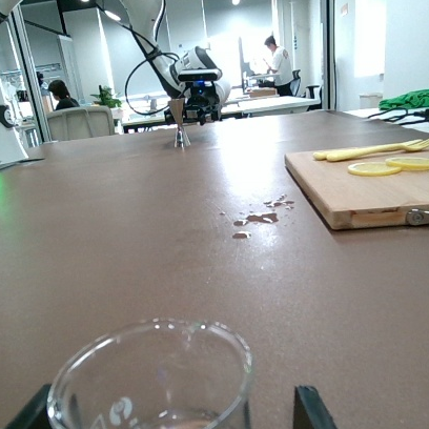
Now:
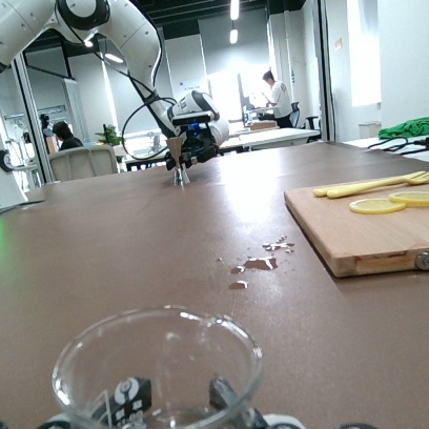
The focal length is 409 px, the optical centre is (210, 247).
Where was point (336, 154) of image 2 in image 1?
[337, 122]
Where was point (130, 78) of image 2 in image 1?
[132, 32]
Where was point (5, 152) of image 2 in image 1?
[6, 108]
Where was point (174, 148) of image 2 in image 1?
[175, 110]
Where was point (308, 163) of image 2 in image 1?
[308, 130]
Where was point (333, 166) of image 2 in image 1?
[333, 134]
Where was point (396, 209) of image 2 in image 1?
[392, 172]
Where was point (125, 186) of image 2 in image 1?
[125, 147]
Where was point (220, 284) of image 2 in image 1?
[224, 234]
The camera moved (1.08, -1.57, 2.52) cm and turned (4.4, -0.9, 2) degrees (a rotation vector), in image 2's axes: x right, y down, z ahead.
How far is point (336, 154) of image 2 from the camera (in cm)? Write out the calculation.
Match in image 1: (337, 122)
Lens distortion: small
With the camera's turn undone = (337, 122) rotated by (-4.4, 0.9, -2) degrees = (338, 151)
Shift in y = 151 - 154 = -3 px, too small to triangulate
Depth by eye: about 116.0 cm
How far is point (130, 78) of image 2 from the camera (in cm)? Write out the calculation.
Match in image 1: (132, 32)
Lens distortion: small
With the camera's turn undone = (132, 32) rotated by (-4.4, 0.9, -2) degrees = (135, 74)
Shift in x = 135 - 130 = 5 px, too small to triangulate
Depth by eye: about 108.0 cm
